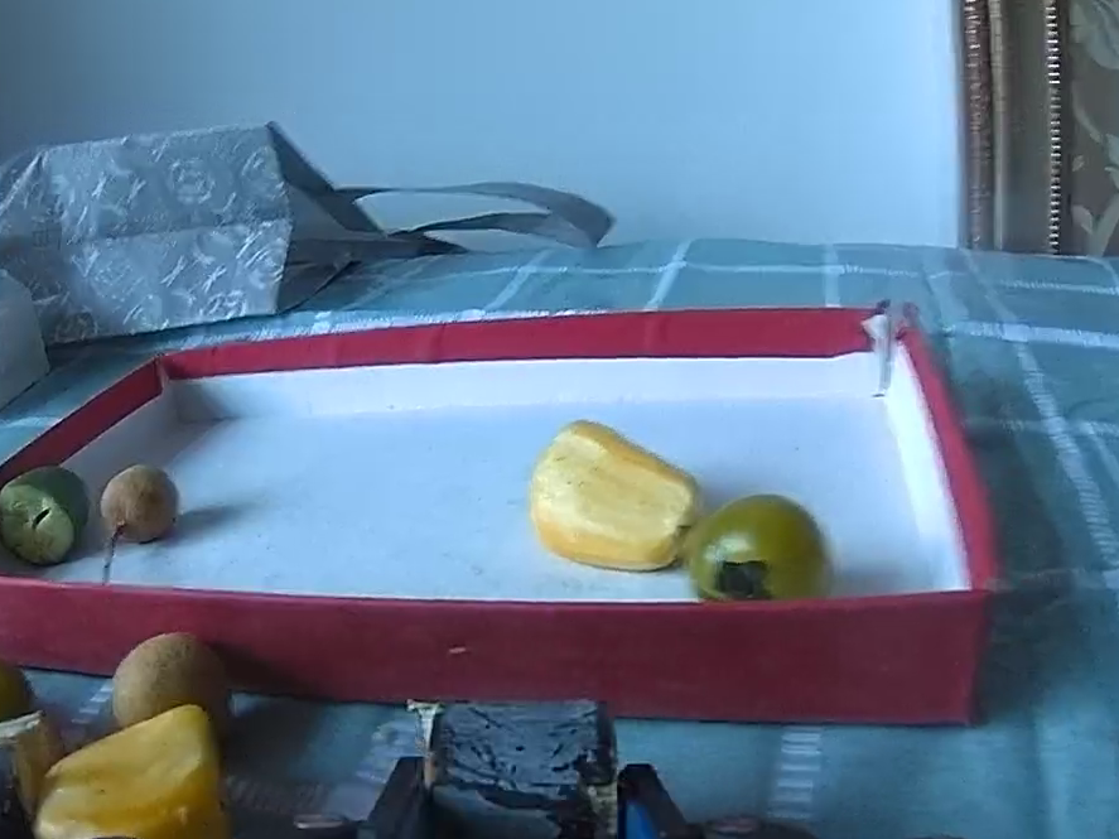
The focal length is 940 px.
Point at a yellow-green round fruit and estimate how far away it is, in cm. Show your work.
Pixel: (762, 544)
Opposite edges: (685, 547), (825, 547)
Size in the image = 825 - 685 = 140 px
Actual size ≈ 3.3 cm
Depth = focal length · actual size / size in the image = 940 · 3.3 / 140 = 22.2 cm
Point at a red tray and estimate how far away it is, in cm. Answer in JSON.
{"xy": [356, 550], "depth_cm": 28.7}
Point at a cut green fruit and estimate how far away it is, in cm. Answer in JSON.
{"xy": [41, 510], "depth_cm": 29.6}
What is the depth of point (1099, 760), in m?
0.173
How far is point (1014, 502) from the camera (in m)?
0.267
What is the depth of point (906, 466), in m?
0.287
